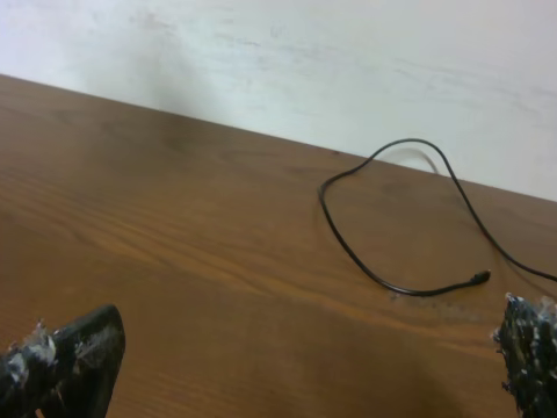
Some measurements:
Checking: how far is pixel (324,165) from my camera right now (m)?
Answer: 0.560 meters
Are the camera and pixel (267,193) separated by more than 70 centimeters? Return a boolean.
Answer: false
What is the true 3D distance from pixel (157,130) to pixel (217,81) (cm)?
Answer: 12.5 centimeters
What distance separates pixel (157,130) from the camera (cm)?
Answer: 60.4 centimeters
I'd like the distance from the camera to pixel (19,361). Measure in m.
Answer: 0.071 meters
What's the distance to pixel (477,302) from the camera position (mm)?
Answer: 344 millimeters
